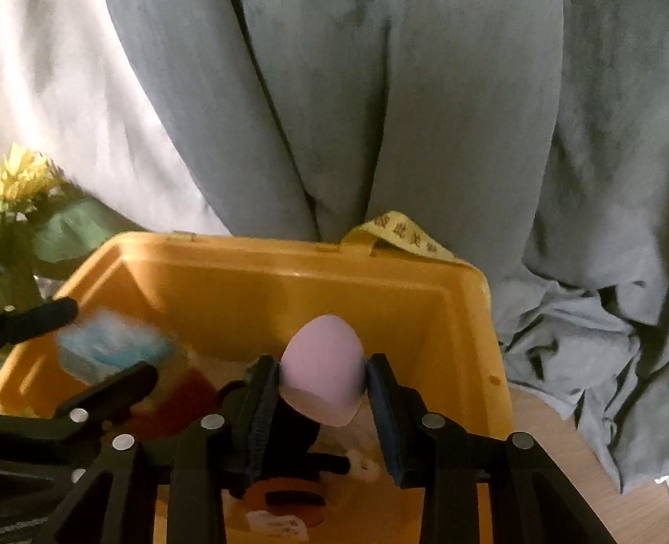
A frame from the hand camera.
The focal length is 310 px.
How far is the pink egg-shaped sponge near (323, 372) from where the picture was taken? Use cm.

10.8 centimeters

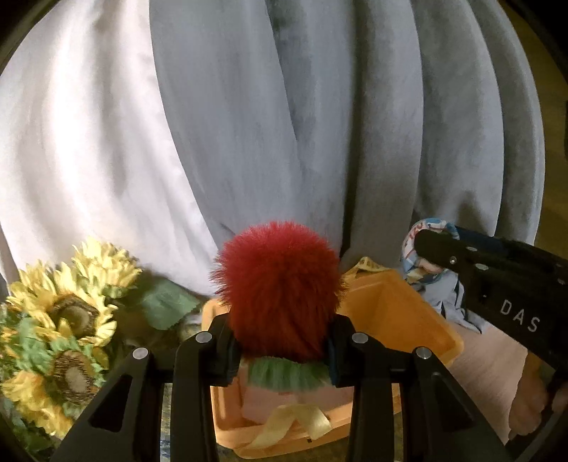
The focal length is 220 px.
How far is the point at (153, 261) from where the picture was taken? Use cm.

26.2 centimeters

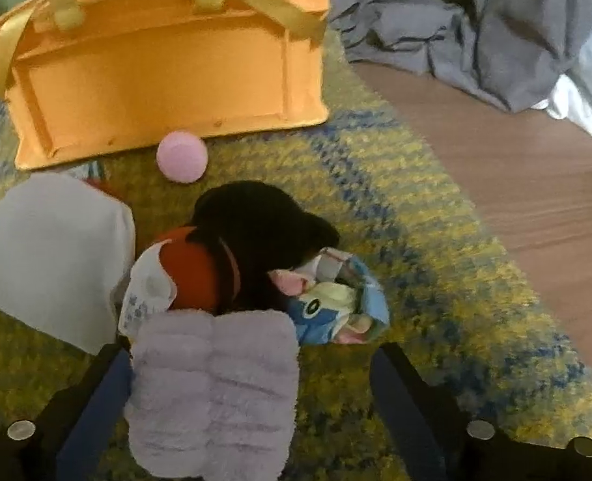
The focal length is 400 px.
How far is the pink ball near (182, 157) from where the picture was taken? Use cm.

27.6 centimeters

